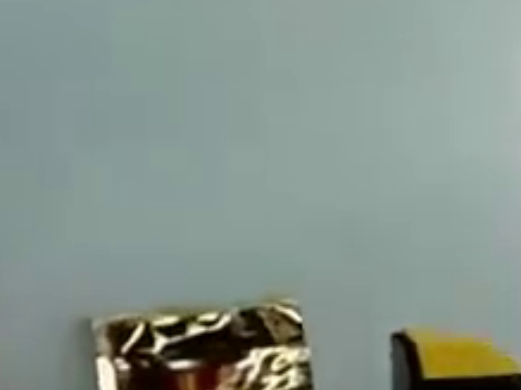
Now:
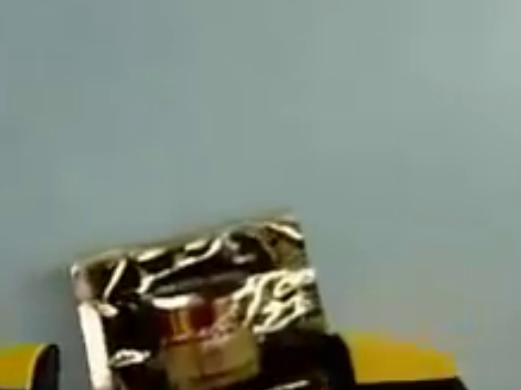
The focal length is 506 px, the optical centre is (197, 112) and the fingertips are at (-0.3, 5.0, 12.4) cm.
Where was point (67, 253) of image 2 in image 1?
[86, 308]
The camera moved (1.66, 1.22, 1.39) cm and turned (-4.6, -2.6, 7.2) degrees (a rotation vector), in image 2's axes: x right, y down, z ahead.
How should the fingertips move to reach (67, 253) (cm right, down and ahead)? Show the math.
Match in image 1: (86, 308)
Lens distortion: noticeable, but triangulation still works here
With the camera's turn undone = (86, 308) rotated by (4.6, 2.6, -7.2) degrees = (134, 272)
Disparity in x = 134 - 67 = 67 px
Pixels from centre = 134 - 197 = -63 px
Depth = (focal length * move right - pixels from centre * move ahead) / disparity = (506 * 1.66 - (-63) * 1.39) / 67 = (839.96 - (-87.57)) / 67 = 927.53 / 67 = 13.8 cm
Right of the camera: about -3.7 cm
Down from the camera: about 4.1 cm
Offset = (right, down, depth) - fingertips = (-3.7, 4.1, 13.8) - (-0.3, 5.0, 12.4) = (-3.4, -0.9, 1.4) cm
Would the fingertips close on that exact spot? maybe
